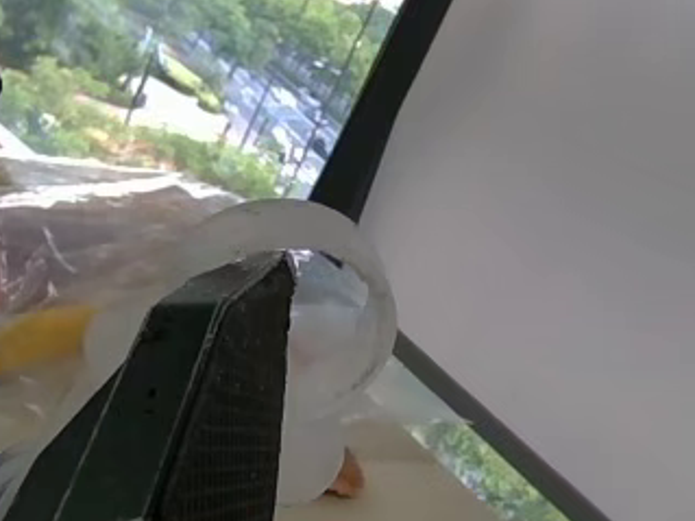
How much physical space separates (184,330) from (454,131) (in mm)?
759

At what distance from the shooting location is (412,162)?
847 millimetres

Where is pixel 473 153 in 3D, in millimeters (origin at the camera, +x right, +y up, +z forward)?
(119, 100, 800)

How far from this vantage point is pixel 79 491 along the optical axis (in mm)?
64

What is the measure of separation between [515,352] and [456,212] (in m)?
0.144

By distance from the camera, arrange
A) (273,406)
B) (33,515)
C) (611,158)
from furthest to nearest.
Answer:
(611,158) > (273,406) > (33,515)

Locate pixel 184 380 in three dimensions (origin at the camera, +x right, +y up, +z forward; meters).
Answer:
(-0.013, -0.010, 0.072)

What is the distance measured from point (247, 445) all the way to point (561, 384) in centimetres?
67.6

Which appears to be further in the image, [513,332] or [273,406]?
[513,332]

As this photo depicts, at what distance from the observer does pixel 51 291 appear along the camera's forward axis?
1.737 ft

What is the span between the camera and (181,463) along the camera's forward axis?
6.6cm

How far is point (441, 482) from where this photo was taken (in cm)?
65.3

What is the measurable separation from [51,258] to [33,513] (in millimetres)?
516

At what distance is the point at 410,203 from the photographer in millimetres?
850

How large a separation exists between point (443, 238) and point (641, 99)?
0.752ft

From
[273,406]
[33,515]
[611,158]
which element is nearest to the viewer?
[33,515]

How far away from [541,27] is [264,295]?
0.722 metres

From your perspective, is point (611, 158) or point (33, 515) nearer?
point (33, 515)

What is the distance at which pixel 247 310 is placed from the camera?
3.35 inches

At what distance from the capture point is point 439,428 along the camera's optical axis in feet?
2.617

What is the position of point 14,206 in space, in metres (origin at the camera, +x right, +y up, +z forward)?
(-0.210, 0.035, 0.560)

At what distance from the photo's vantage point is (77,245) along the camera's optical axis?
1.825ft
